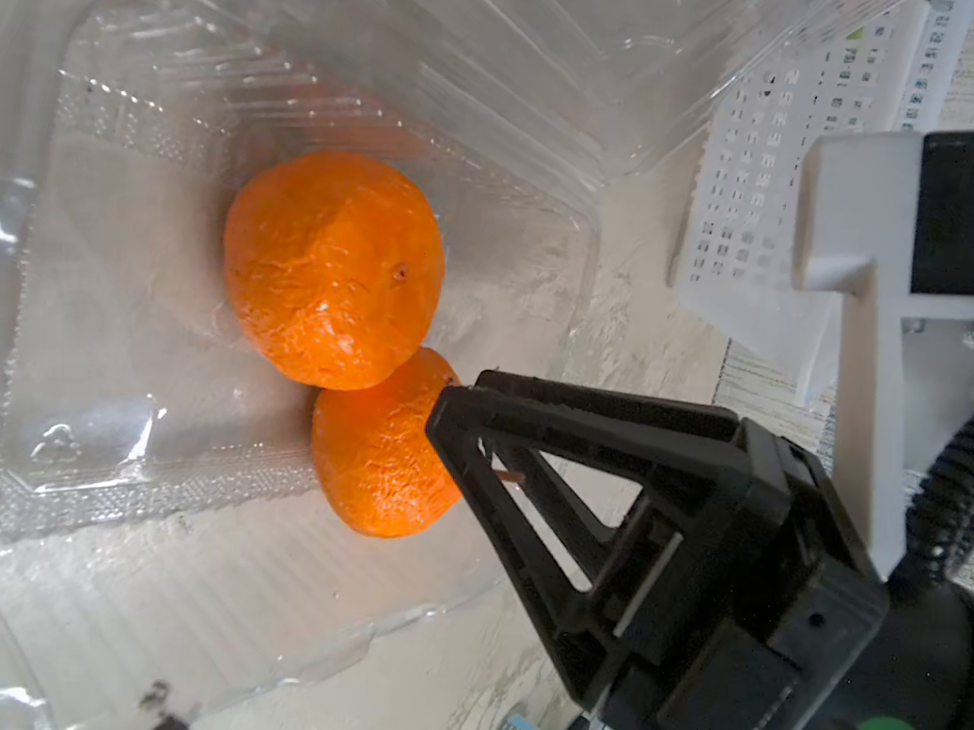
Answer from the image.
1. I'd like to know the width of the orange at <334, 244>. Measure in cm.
5.2
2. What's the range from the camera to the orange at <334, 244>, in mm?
139
